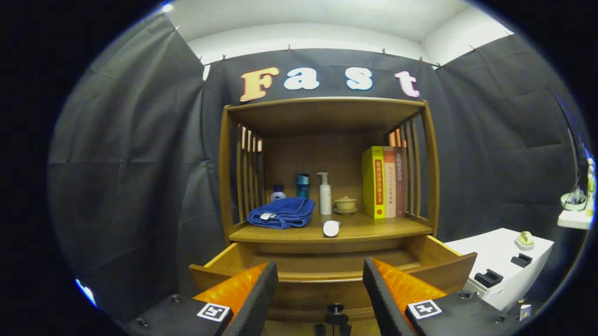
Pixel <411, 73> is at a depth of 127.6 cm.
Depth comparison of pixel <181, 254> and pixel <244, 122>: the farther is pixel <181, 254>.
Depth-wise, of pixel <280, 129> and pixel <298, 213>, the nearer is pixel <298, 213>.
The scene depth at pixel <458, 225> is 108.2 cm.
Pixel <306, 193> appears at a camera distance of 87.0 cm.
distance from pixel <244, 122> to pixel <411, 73> is roughly 153.2 cm
Straight-line distance, pixel <181, 254> to pixel <298, 213>: 93.1 cm.
The segment joining pixel <306, 193> and pixel <458, 225> has a length of 135.2 cm.
